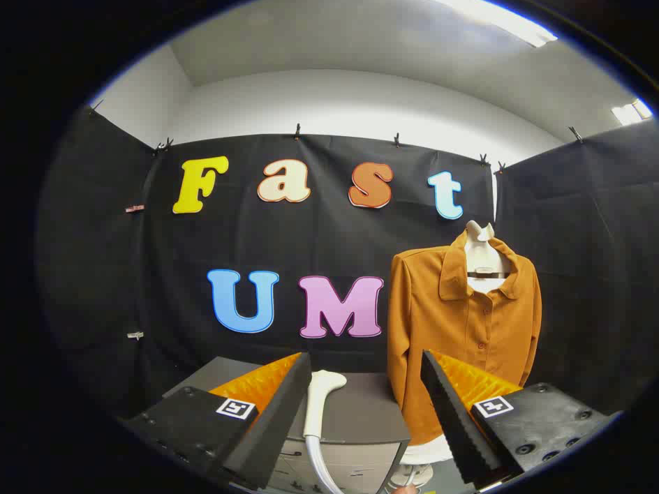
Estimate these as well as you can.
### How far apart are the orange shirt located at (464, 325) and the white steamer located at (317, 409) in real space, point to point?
roughly 368 mm

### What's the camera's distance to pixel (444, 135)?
roughly 1073 mm

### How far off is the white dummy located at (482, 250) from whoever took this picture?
roughly 431 mm

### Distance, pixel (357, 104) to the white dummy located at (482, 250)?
roughly 1158 mm

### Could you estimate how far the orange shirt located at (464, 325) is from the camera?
roughly 384 mm

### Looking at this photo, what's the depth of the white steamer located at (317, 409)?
roughly 353 mm

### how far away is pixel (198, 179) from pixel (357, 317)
roughly 1057 mm

